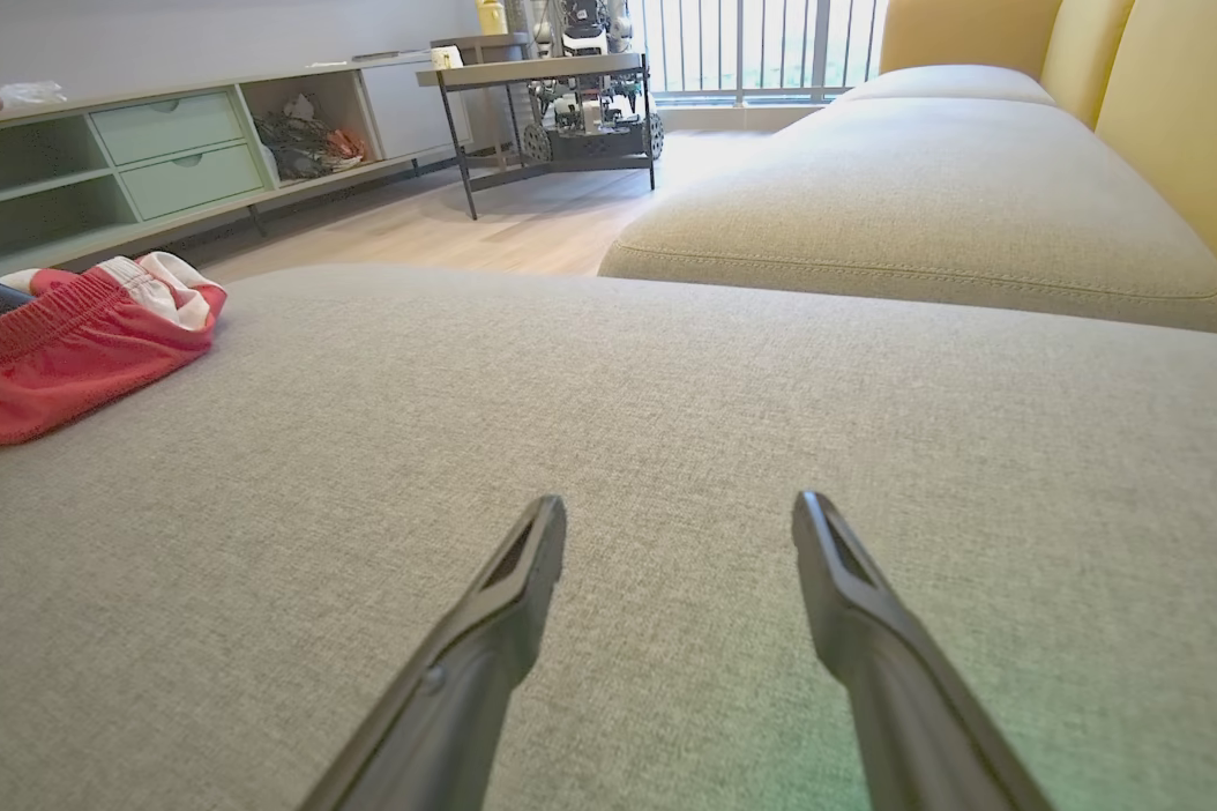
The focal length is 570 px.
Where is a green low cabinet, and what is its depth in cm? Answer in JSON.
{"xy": [159, 151], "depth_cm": 164.6}
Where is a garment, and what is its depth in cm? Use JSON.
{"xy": [67, 342], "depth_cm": 23.5}
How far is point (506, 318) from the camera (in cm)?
29.7
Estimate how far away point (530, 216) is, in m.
2.04
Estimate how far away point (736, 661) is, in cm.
12.5
